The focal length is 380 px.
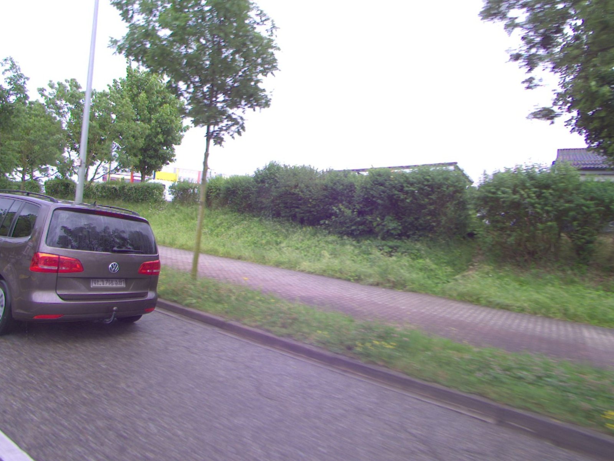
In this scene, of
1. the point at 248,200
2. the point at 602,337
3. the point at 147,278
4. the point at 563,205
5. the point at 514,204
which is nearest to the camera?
the point at 147,278

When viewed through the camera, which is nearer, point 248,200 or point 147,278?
point 147,278

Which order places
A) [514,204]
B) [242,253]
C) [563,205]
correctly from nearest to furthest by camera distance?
[563,205] → [514,204] → [242,253]

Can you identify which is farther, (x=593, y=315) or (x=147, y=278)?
(x=593, y=315)

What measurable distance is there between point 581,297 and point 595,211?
2788 millimetres

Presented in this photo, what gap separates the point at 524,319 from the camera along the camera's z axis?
855cm

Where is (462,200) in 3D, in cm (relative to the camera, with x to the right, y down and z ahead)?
(550, -103, 1325)

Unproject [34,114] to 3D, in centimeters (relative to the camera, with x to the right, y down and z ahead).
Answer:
(-2059, -841, 2970)

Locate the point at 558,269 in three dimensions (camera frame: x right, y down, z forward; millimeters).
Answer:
(8197, 1211, 12033)

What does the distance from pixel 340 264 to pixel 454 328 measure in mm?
5930

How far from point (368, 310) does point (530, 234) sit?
24.9 feet

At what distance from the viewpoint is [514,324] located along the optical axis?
25.8 ft

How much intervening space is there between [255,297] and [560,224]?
33.9 feet

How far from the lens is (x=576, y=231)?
11.9 meters

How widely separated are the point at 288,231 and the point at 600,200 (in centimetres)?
1193

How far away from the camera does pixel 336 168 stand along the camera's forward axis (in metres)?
19.2

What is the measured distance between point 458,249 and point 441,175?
2.72 meters

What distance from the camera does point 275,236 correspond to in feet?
58.0

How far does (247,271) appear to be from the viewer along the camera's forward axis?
39.1 ft

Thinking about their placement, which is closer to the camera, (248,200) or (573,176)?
(573,176)

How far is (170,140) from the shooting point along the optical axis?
2892 cm

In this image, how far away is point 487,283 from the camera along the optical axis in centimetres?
1038

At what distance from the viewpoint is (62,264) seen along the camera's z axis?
12.8ft
